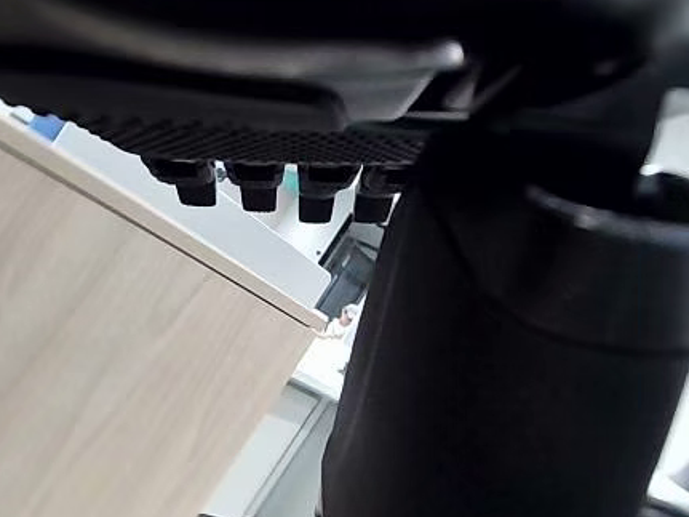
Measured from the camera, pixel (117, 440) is 50.2 cm away.
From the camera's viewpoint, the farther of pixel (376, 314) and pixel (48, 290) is pixel (48, 290).
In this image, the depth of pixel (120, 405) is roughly 48.9 cm.
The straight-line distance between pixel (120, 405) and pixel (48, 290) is 15.7 cm.
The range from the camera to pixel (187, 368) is 52.6 cm.
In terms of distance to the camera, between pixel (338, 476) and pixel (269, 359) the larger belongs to pixel (269, 359).
